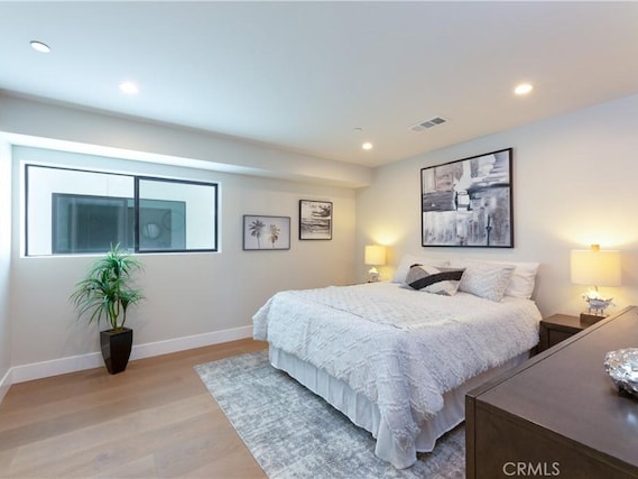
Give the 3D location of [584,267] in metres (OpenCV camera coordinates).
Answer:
(2.13, 0.22, 2.53)

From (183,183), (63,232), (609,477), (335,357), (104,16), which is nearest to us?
(609,477)

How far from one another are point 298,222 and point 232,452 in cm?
313

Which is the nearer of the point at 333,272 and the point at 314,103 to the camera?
the point at 314,103

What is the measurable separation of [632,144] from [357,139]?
2.36m

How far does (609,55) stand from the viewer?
201 cm

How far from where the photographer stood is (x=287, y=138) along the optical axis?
137 inches

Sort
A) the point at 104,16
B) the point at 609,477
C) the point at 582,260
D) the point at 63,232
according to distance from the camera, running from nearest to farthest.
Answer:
the point at 609,477, the point at 104,16, the point at 582,260, the point at 63,232

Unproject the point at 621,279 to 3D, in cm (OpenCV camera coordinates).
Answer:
(252, 34, 264)

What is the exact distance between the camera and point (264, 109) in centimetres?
271

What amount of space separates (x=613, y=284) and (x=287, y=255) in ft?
11.1

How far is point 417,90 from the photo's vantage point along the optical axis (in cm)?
240

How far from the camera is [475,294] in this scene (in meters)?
3.04

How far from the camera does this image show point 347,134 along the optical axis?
3.35 meters

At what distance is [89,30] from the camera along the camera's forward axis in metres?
1.65

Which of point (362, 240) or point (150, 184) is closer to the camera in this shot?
point (150, 184)

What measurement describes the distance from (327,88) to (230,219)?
219 cm

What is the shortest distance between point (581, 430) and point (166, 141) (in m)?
3.52

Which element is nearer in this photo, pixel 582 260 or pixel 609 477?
pixel 609 477

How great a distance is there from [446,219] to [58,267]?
167 inches

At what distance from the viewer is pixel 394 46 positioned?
1855 millimetres

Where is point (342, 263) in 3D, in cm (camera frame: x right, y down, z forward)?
(38, 39, 505)

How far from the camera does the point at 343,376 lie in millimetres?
2016
